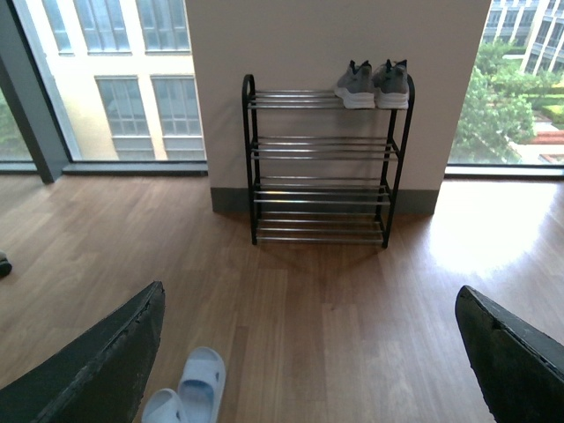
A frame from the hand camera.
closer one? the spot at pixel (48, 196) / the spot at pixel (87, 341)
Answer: the spot at pixel (87, 341)
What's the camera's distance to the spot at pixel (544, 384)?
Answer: 70 millimetres
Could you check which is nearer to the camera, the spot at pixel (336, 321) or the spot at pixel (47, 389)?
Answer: the spot at pixel (47, 389)
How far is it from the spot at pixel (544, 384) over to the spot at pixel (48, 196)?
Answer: 1800 millimetres
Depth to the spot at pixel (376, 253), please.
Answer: 1154 millimetres
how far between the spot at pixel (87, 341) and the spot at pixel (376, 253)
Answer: 1140 millimetres
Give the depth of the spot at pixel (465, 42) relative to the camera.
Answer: 1050 millimetres
